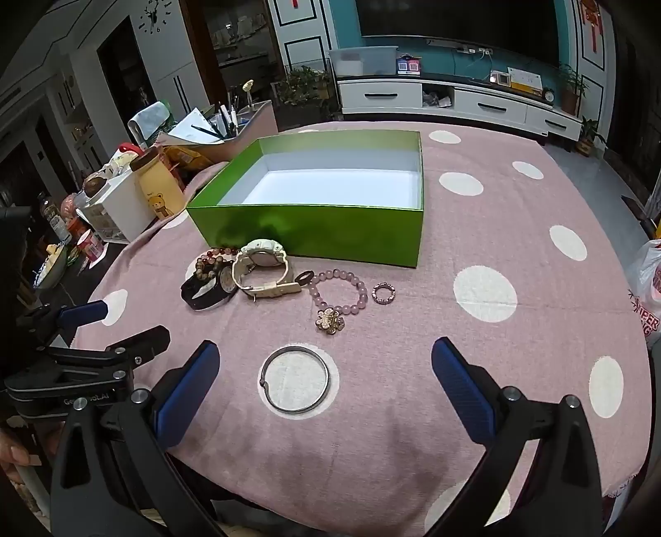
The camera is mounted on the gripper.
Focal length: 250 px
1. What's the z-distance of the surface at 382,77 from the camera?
Approx. 137.3 cm
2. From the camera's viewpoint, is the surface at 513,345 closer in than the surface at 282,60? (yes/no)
Yes
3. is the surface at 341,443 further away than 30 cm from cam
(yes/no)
No
